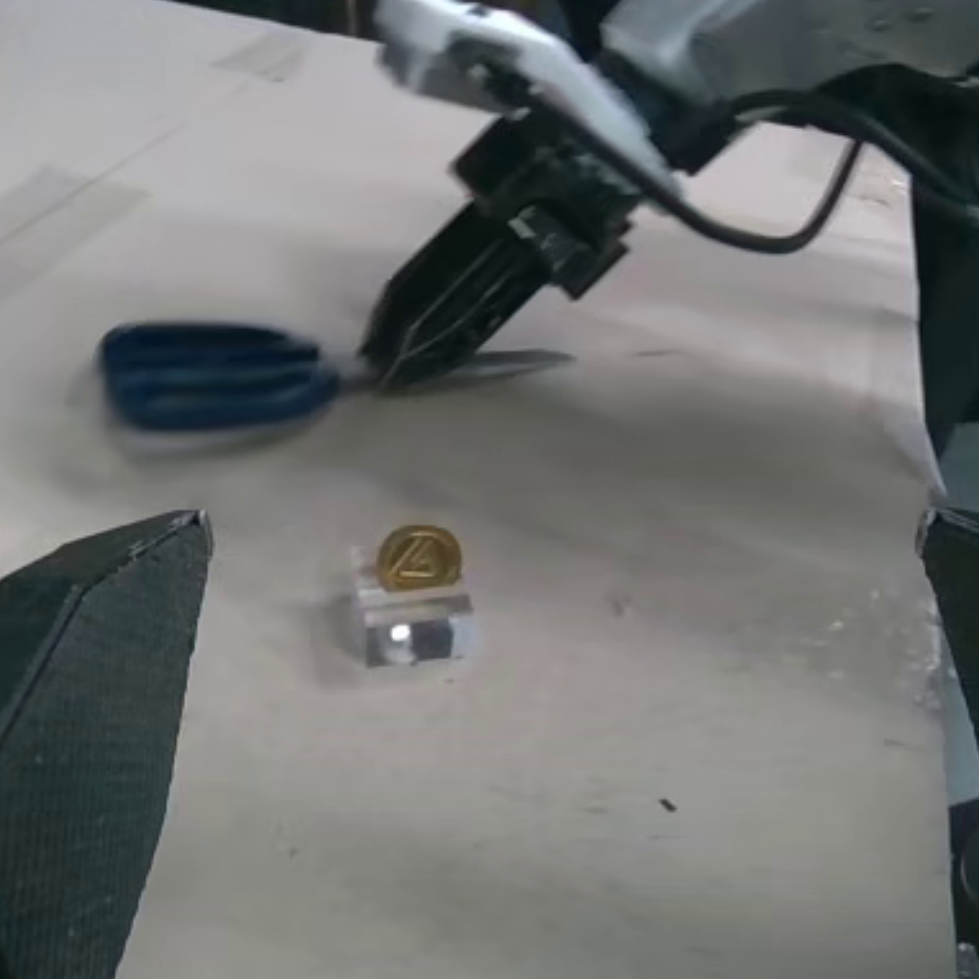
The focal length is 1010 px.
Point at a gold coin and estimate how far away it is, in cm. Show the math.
Pixel: (419, 559)
Endpoints: (378, 558), (460, 558)
Apparent size = 460 - 378 = 82 px
Physical size ≈ 2.2 cm
Depth = focal length · physical size / apparent size = 1010 · 2.2 / 82 = 27.1 cm
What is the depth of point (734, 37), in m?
0.300
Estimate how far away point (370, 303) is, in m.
0.409
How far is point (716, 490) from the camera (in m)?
0.342
